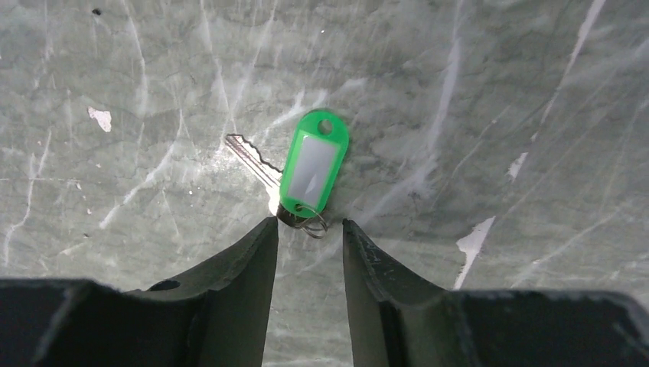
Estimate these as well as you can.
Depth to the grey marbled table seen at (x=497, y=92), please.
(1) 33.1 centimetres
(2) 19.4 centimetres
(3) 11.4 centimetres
3
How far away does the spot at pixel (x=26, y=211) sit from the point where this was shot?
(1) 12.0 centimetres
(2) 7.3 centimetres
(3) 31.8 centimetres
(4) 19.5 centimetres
4
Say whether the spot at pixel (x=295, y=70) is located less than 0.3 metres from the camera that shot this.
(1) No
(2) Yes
2
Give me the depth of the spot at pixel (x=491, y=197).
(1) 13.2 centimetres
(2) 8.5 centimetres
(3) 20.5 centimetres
1
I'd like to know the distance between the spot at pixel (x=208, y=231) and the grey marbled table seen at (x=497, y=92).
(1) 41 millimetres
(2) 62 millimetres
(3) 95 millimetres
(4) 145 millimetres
4
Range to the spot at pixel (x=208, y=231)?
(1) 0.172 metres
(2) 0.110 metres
1
